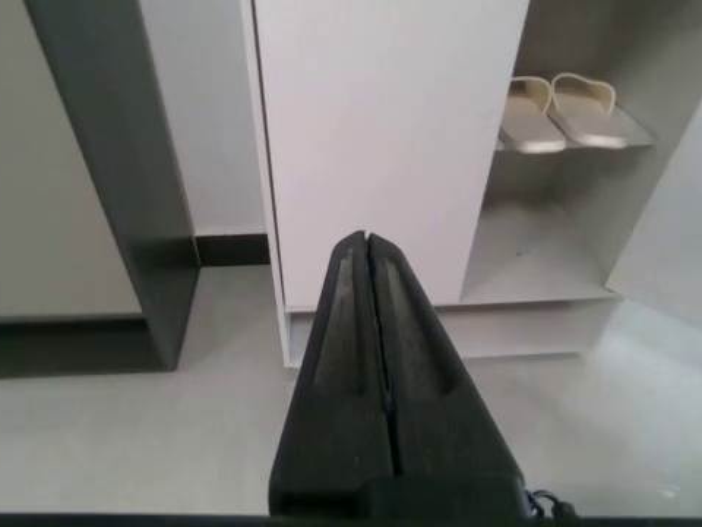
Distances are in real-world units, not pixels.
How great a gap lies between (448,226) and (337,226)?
13.5cm

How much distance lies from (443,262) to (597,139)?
0.229 metres

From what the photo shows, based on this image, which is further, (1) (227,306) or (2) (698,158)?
(1) (227,306)

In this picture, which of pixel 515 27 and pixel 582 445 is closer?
pixel 515 27

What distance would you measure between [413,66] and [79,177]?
367 millimetres

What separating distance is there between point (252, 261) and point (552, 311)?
547 millimetres

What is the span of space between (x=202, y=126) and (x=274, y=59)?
1.191ft

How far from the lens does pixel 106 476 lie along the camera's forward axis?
0.639m

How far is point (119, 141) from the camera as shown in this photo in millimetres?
570

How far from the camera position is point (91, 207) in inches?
21.16

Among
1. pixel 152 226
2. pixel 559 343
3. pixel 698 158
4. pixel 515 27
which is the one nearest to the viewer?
pixel 515 27

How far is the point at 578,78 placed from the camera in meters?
0.662

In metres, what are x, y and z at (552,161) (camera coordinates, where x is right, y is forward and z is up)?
(0.345, 0.862, 0.176)

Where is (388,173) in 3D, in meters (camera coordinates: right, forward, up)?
(0.039, 0.544, 0.100)

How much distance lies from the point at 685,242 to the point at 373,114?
0.423 m

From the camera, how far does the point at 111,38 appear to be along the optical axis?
558 millimetres

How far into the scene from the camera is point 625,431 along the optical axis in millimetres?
726

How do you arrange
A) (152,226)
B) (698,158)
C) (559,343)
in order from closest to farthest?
1. (698,158)
2. (152,226)
3. (559,343)

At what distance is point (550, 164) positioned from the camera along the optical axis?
0.866 m

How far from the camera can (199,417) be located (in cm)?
70.6

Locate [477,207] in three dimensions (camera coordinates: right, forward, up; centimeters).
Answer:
(14.6, 58.1, 6.6)

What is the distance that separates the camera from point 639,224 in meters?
0.631

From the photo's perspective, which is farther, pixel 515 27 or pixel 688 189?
pixel 688 189
